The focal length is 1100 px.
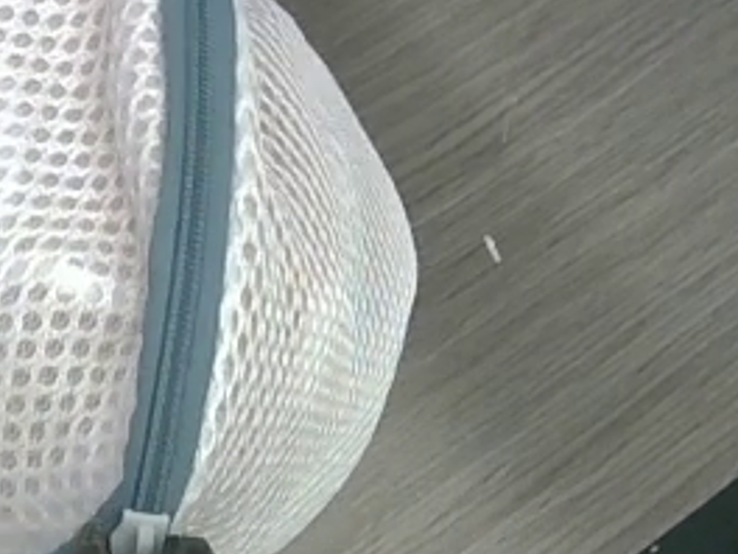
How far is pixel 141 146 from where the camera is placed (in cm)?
16.0

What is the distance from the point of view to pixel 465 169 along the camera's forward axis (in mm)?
354

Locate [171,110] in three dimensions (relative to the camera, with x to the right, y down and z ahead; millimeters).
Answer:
(-29, -24, 161)

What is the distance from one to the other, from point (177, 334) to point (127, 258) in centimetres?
1.5

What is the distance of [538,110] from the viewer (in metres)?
0.368

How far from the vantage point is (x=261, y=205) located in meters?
0.169

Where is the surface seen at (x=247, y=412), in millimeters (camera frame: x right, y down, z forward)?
(-18, 20, 165)

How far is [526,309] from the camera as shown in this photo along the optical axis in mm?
342

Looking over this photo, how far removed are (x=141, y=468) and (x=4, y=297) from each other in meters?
0.032

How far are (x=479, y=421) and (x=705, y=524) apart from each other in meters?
0.073

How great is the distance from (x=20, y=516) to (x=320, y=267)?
0.064 metres

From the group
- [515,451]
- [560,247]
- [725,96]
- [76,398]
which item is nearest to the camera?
[76,398]

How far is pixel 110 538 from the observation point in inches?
5.64

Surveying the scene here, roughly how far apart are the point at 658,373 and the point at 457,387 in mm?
62

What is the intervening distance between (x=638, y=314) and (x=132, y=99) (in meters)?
0.224

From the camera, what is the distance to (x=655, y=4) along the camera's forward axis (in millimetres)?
393

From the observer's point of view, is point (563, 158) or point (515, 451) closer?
point (515, 451)

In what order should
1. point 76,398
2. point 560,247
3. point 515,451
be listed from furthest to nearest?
1. point 560,247
2. point 515,451
3. point 76,398

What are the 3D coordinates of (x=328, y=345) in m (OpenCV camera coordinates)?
(-0.007, 0.012, 0.187)

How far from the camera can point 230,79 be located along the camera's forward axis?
0.545ft

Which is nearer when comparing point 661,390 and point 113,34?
point 113,34

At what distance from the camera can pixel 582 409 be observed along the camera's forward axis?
334mm
